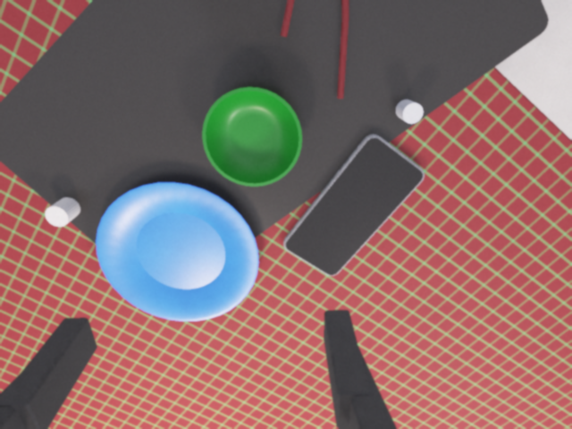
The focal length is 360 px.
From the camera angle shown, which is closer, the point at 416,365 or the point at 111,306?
the point at 111,306

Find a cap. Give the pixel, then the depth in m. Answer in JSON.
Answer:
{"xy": [409, 111], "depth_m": 0.326}

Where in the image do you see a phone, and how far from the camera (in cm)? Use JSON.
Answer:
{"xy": [353, 206], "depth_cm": 38.2}

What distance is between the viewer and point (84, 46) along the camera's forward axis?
1.067 feet

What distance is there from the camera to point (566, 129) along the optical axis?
1214 millimetres

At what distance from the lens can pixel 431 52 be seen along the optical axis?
0.327 meters

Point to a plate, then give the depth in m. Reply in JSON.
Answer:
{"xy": [177, 251], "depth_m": 0.410}

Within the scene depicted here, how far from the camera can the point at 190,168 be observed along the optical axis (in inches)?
14.69

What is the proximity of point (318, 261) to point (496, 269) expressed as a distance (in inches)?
8.28

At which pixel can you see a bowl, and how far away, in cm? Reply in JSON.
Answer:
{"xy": [252, 137], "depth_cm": 35.5}

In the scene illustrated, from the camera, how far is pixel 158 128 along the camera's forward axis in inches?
14.01

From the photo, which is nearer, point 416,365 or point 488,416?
point 416,365

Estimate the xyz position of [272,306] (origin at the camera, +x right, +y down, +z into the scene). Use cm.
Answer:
(-1.7, 11.3, 44.8)

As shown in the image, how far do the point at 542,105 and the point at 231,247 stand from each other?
4.098 feet

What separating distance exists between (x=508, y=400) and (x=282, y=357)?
0.332 meters

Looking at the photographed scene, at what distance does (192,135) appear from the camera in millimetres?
359

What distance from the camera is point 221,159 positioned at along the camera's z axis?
0.351m

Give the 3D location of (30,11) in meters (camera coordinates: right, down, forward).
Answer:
(-0.221, -0.176, 0.314)

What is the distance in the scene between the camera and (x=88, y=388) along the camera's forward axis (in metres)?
0.509

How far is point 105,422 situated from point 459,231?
1.843ft

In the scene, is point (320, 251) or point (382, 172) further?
point (320, 251)
